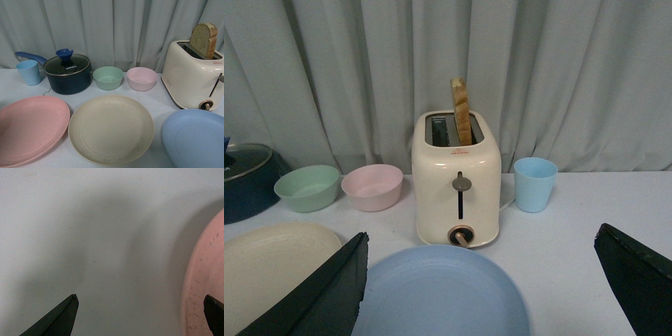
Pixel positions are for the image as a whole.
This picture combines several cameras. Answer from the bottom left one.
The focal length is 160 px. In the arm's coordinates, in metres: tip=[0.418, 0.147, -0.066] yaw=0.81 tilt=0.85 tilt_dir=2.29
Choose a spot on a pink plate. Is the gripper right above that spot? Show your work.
Pink plate: pixel (220, 283)
Spot straight below the gripper: (132, 298)
Error right in the image ≈ 0.068 m
Error up in the image ≈ 0.012 m
Image right, in the arm's axes = (cos(yaw), sin(yaw)) = (cos(0.81), sin(0.81)) = (0.689, 0.724)
Image up, in the arm's axes = (-sin(yaw), cos(yaw)) = (-0.724, 0.689)
Move = error right × image right + error up × image up = 0.068 × (0.689, 0.724) + 0.012 × (-0.724, 0.689) = (0.038, 0.058) m
New position = tip + move = (0.418, 0.147) + (0.038, 0.058) = (0.456, 0.205) m
Length of the move = √(0.038² + 0.058²) = 0.069 m
Lined up (within 0.02 m)? 0.069 ≥ 0.02, so no
